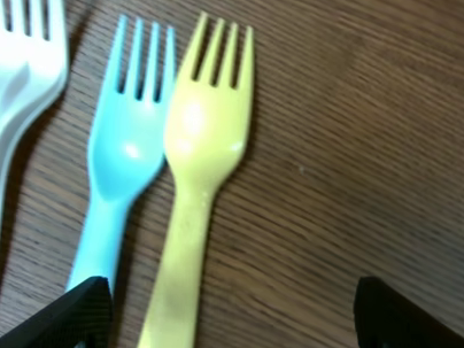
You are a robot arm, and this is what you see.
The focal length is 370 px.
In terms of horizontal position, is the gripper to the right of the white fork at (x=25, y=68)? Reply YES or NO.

YES

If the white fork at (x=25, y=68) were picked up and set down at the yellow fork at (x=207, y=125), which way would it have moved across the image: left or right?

right

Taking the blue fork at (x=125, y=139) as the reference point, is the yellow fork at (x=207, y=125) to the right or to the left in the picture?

right

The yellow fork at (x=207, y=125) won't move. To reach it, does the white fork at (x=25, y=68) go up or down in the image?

down

